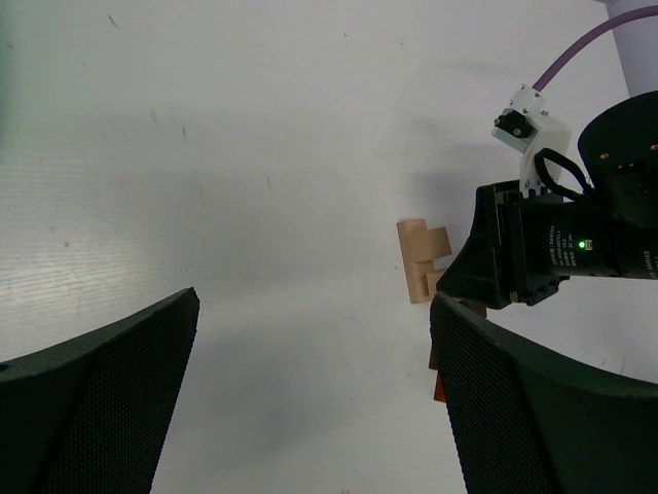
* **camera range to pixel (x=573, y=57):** 64.2 cm
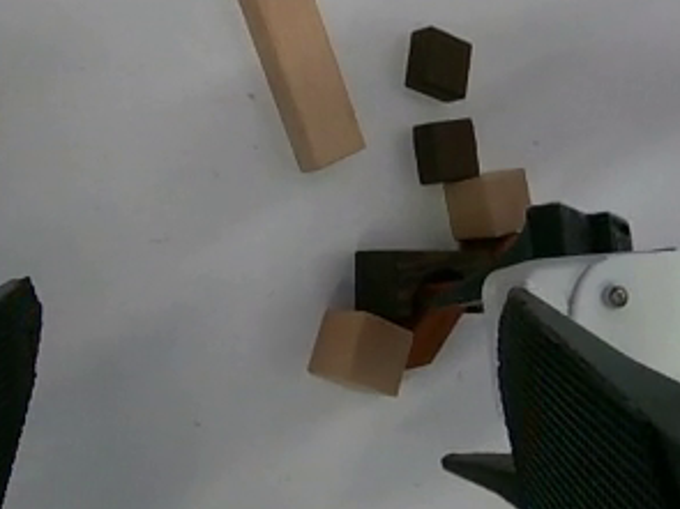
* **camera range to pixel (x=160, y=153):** 36.8 cm
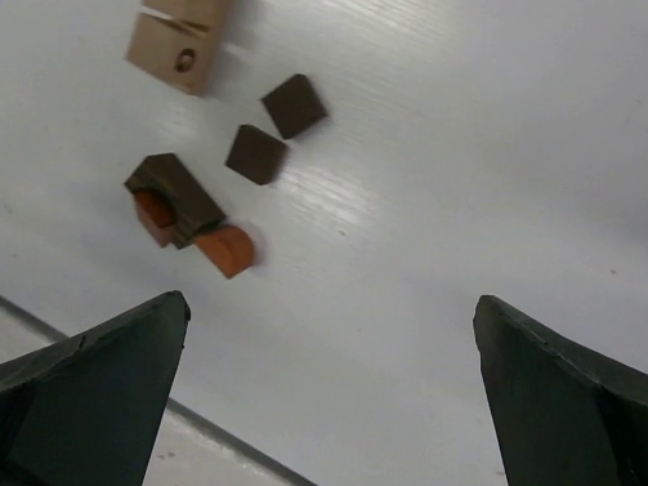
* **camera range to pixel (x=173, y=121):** 35.7 cm
